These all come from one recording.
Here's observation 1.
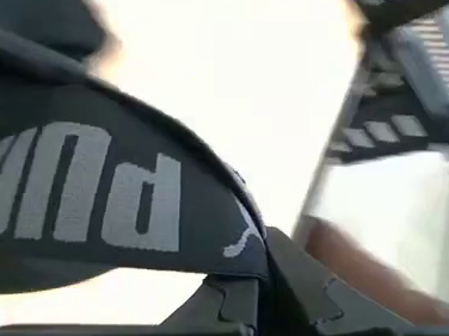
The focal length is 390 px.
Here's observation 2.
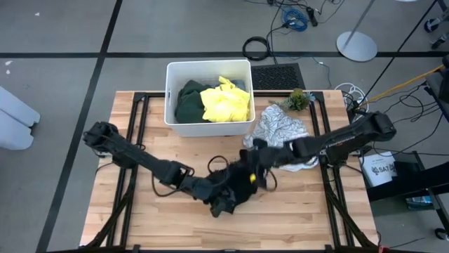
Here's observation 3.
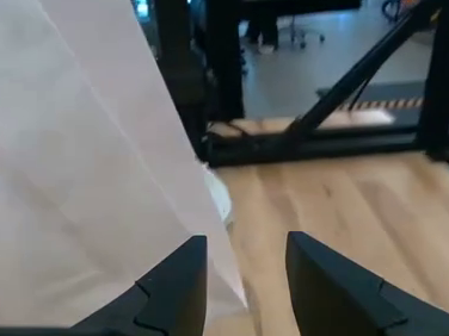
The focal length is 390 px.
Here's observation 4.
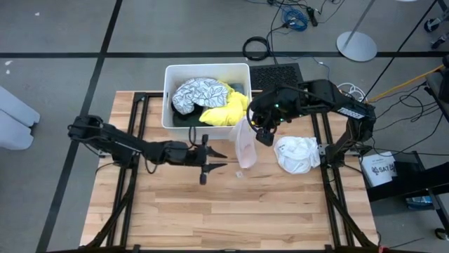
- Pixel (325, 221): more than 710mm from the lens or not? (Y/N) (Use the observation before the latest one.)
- N
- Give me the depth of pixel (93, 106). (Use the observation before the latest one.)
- roughly 133mm
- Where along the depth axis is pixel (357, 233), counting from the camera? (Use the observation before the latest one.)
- roughly 433mm
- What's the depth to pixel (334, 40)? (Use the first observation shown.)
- roughly 466mm
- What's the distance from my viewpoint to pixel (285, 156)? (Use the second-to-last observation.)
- roughly 587mm
